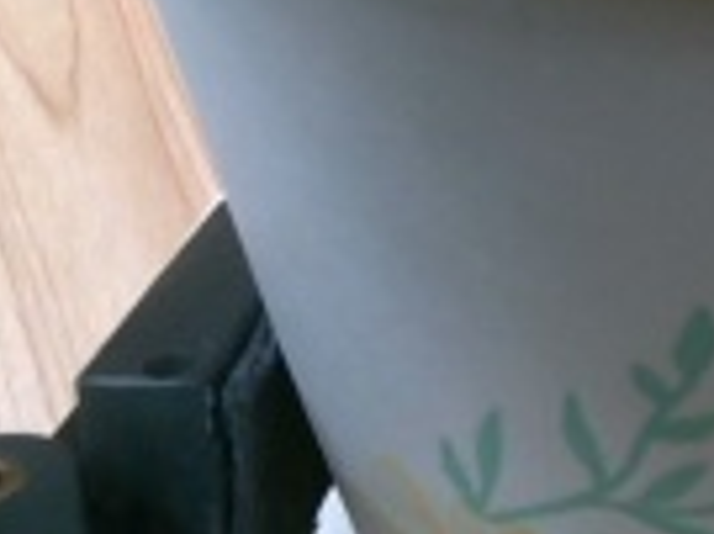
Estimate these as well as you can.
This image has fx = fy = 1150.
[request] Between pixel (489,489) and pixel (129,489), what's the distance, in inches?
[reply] About 1 in.
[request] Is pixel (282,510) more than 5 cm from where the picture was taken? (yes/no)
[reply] Yes
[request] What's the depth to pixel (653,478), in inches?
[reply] It's roughly 2 in from the lens.
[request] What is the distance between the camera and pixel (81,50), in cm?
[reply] 19 cm, roughly.
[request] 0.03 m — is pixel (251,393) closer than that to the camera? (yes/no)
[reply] No
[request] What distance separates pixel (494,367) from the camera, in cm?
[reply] Roughly 6 cm.
